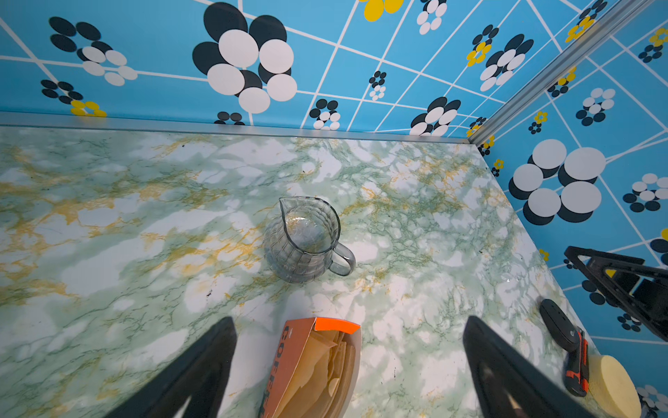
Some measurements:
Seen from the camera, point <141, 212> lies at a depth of 32 cm.
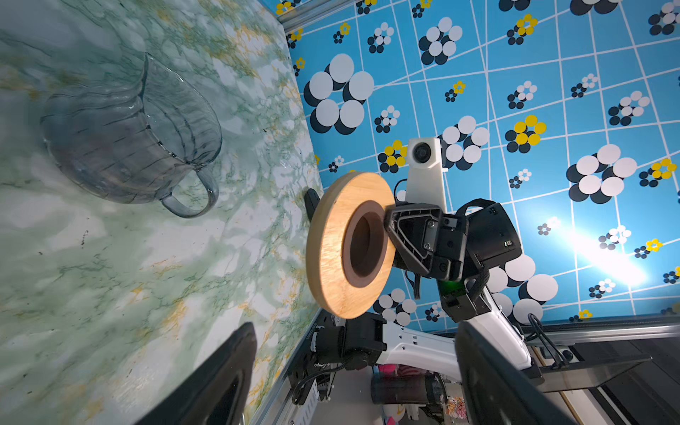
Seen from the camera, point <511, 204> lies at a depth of 68 cm.
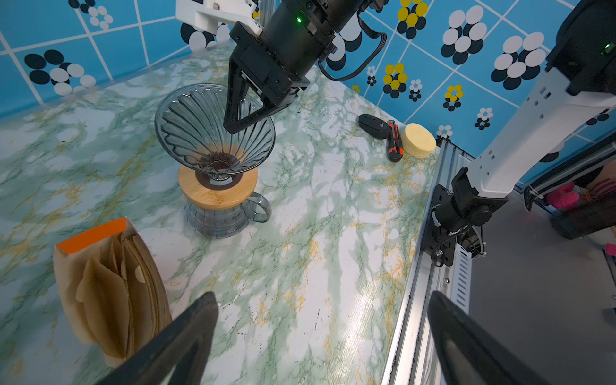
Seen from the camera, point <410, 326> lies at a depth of 37 cm.
